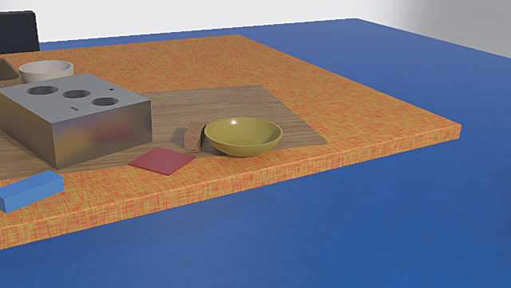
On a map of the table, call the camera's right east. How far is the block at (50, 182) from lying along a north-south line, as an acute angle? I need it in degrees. 37 deg
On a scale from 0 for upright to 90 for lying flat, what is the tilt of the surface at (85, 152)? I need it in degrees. 0 deg
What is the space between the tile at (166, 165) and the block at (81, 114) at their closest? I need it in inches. 1.1 inches
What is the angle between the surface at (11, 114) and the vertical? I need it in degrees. 0 deg
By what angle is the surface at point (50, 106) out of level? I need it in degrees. 0 deg
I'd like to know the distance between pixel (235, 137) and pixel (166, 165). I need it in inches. 5.7 inches
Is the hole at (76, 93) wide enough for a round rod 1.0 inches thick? Yes
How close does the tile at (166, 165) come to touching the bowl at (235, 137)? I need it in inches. 1.2 inches
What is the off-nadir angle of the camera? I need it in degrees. 67 deg
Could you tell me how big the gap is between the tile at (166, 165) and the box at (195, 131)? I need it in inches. 0.7 inches
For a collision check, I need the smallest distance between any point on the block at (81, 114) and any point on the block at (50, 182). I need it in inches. 1.5 inches
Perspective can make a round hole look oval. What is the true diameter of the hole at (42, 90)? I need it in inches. 1.9 inches
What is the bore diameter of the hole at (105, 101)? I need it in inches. 1.6 inches
